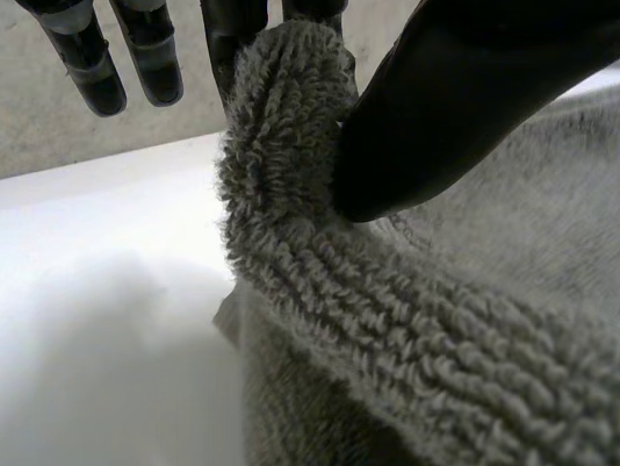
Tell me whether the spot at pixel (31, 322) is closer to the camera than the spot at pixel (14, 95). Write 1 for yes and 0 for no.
1

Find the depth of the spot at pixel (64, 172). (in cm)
Measured from the camera, the spot at pixel (64, 172) is 49.8cm away.

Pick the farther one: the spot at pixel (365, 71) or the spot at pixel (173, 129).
Of the two, the spot at pixel (365, 71) and the spot at pixel (173, 129), the farther is the spot at pixel (365, 71).

